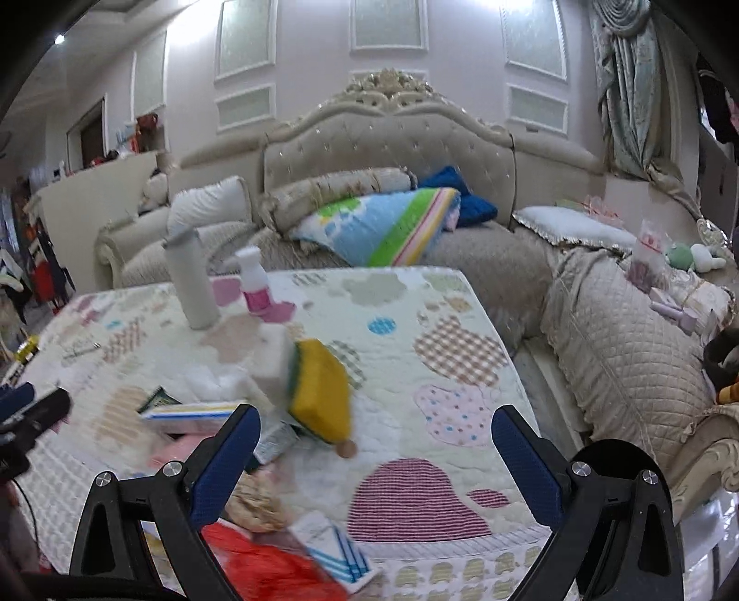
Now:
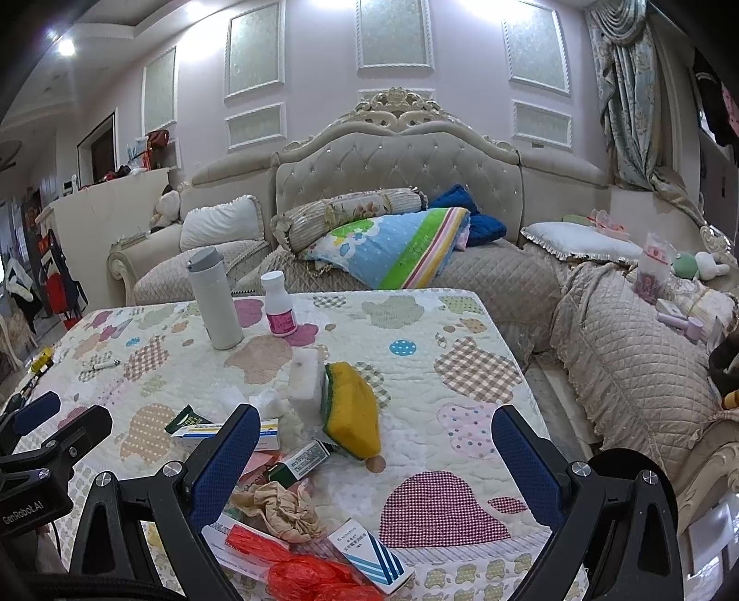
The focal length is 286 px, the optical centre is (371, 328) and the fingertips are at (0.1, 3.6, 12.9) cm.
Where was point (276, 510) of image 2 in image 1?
[237, 497]
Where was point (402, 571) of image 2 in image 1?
[368, 568]
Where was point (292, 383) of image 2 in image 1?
[256, 361]
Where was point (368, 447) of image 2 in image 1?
[336, 430]
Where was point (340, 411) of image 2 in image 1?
[306, 391]
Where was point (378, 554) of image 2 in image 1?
[343, 549]
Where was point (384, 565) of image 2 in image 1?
[350, 561]
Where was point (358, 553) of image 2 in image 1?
[321, 546]
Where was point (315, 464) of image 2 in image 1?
[282, 448]
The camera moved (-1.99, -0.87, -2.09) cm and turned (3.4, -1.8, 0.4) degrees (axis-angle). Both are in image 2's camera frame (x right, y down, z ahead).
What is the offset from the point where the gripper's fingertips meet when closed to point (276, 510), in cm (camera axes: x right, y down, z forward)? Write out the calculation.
Same point in image 1: (237, 497)
Lens distortion: too large to triangulate
Estimated depth ≈ 19.6 cm
Right of the camera ≈ -8.0 cm
Down from the camera ≈ 15.3 cm
Offset = (right, down, depth) − fingertips = (-8.0, 15.3, 19.6) − (0.1, 3.6, 12.9) = (-8.1, 11.7, 6.7) cm
Between the fingers? no
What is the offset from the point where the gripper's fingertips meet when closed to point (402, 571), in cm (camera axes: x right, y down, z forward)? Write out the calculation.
Same point in image 1: (368, 568)
Lens distortion: too large to triangulate
Estimated depth ≈ 15.5 cm
Right of the camera ≈ 2.3 cm
Down from the camera ≈ 18.1 cm
Offset = (right, down, depth) − fingertips = (2.3, 18.1, 15.5) − (0.1, 3.6, 12.9) = (2.2, 14.5, 2.6) cm
Between the fingers? no
